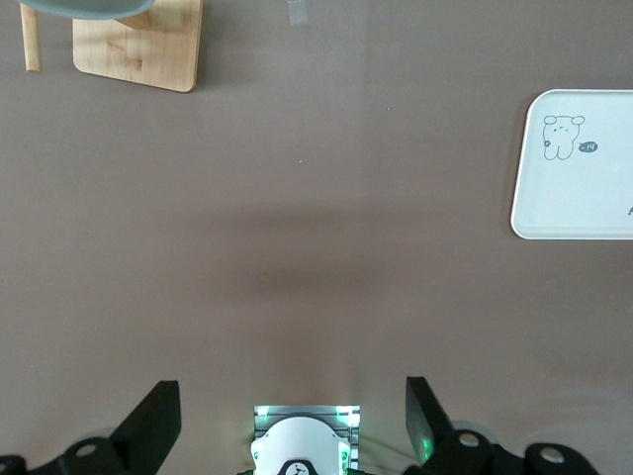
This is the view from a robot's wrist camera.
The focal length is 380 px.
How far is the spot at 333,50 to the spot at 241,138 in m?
Approximately 0.174 meters
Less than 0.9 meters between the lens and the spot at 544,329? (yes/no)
Yes
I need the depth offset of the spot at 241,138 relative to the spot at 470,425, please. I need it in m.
Approximately -0.160 meters
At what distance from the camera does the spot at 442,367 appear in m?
Approximately 0.673 meters
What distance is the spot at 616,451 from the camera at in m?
Approximately 0.738 meters
